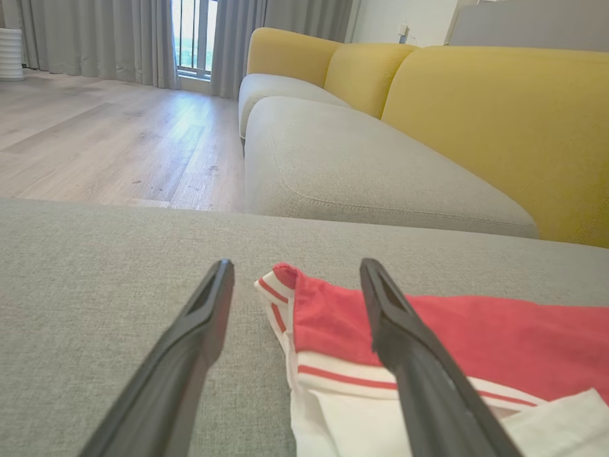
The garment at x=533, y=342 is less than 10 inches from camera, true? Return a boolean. True
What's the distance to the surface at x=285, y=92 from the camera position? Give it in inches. 63.1
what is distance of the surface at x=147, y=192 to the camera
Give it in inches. 45.6
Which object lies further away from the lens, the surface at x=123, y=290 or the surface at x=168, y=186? surface at x=168, y=186
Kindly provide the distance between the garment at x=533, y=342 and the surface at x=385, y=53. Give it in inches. 66.2
